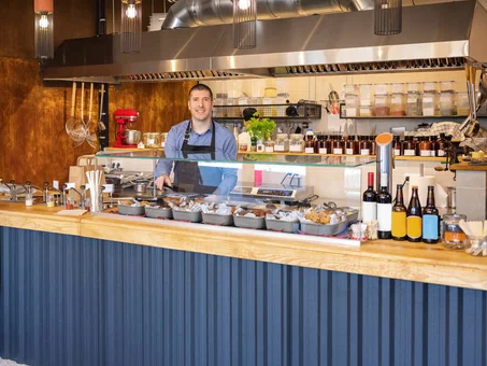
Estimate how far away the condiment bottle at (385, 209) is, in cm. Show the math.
Opposite edges: (384, 185), (384, 238)
Physical size ~ 22.6 cm
Size in the image = 238 - 185 = 53 px
Focal length ~ 660 px
Depth = focal length * physical size / size in the image = 660 * 22.6 / 53 = 281.4 cm
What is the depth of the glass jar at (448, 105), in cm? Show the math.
Opposite edges: (447, 90), (447, 116)
Physical size ~ 24.9 cm
Size in the image = 116 - 90 = 26 px
Depth = focal length * physical size / size in the image = 660 * 24.9 / 26 = 632.1 cm
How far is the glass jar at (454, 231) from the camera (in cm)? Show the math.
Opposite edges: (454, 212), (454, 248)
Physical size ~ 14.3 cm
Size in the image = 248 - 212 = 36 px
Depth = focal length * physical size / size in the image = 660 * 14.3 / 36 = 262.2 cm
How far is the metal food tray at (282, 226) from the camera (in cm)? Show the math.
Opposite edges: (265, 224), (299, 227)
Physical size ~ 15.0 cm
Size in the image = sqrt((299 - 265)**2 + (227 - 224)**2) = 34 px
Depth = focal length * physical size / size in the image = 660 * 15.0 / 34 = 291.2 cm
